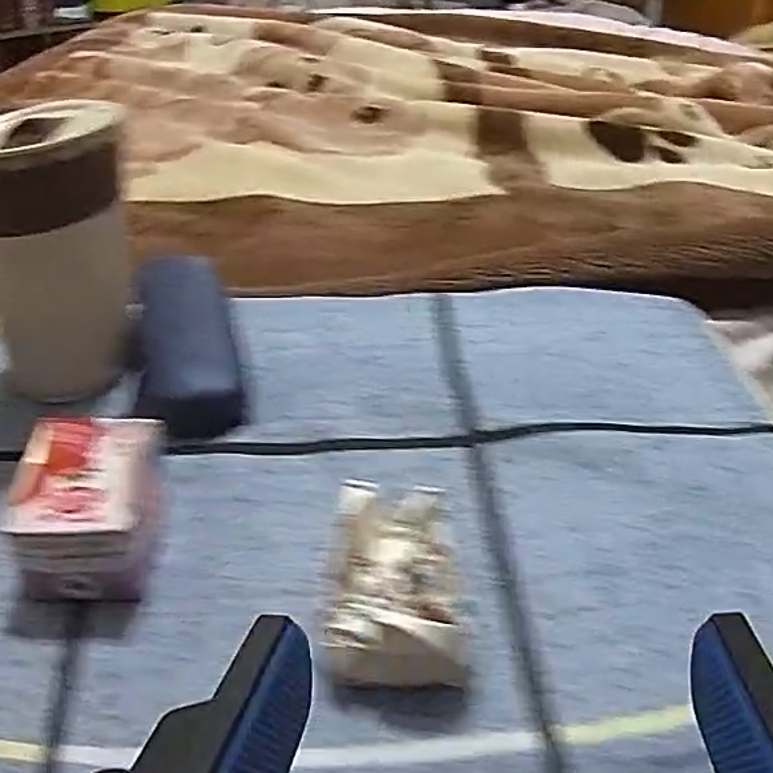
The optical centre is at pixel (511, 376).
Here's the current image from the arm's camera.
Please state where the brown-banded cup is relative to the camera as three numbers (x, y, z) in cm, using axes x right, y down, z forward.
[-20.6, -7.3, 32.5]
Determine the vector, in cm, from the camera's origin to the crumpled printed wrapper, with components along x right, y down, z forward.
[-3.7, 5.6, 26.2]
